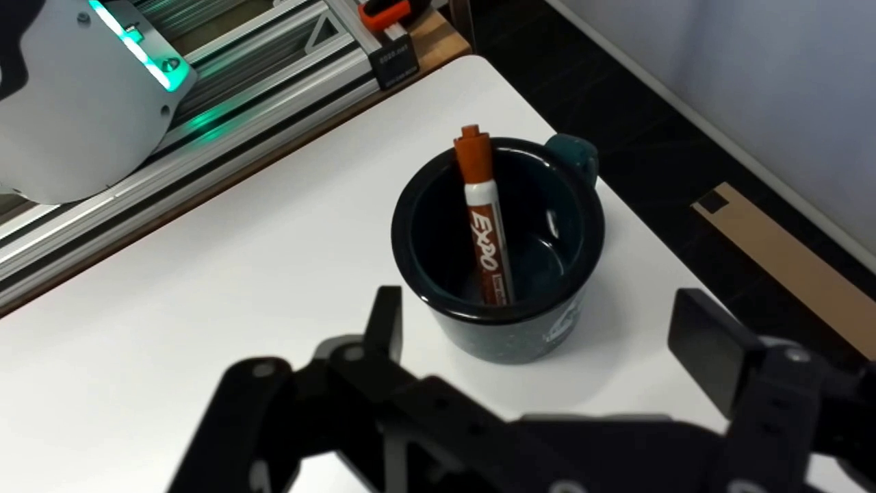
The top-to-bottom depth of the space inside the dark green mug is 3 in.
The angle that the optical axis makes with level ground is 61 degrees.
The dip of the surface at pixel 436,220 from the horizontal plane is 79 degrees.
